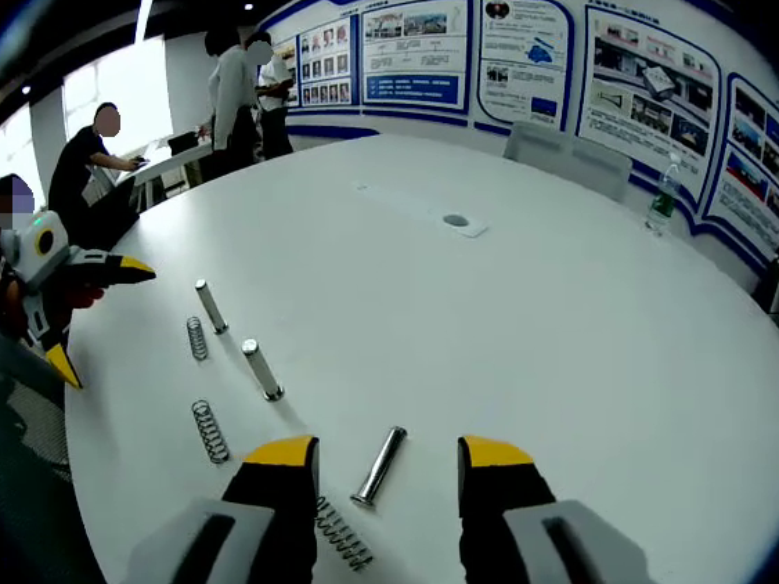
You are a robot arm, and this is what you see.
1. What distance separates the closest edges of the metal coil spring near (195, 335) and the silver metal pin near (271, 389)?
Roughly 0.08 m
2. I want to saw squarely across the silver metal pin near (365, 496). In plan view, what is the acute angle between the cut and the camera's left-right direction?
Roughly 21 deg
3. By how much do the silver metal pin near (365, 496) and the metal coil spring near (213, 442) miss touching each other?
Roughly 0.09 m
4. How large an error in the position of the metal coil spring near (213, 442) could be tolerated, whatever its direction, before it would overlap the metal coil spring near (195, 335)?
Roughly 0.05 m
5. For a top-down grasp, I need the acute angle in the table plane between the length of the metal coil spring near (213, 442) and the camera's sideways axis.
Roughly 51 deg
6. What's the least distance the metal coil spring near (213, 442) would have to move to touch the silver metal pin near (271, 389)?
Roughly 0.04 m
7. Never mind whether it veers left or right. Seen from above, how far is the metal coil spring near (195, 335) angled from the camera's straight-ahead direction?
Roughly 36 deg
